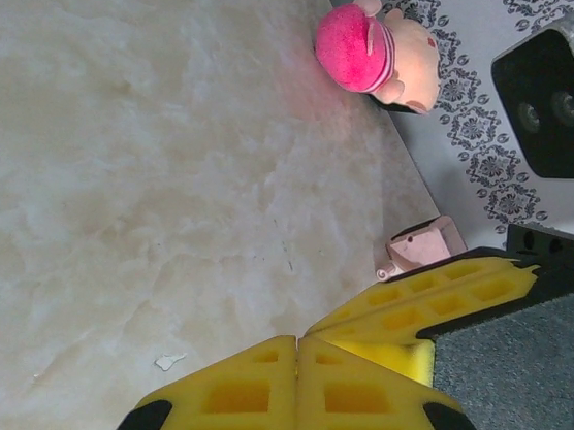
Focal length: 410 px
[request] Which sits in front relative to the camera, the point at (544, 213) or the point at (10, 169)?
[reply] The point at (10, 169) sits closer.
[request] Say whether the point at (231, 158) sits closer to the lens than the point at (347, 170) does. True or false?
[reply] true
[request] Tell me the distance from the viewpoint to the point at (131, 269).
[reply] Approximately 7.9 inches.
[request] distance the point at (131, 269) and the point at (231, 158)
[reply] Around 4.4 inches, point to point.
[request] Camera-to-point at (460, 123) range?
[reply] Approximately 22.2 inches.
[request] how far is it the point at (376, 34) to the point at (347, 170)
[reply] Just about 5.6 inches.
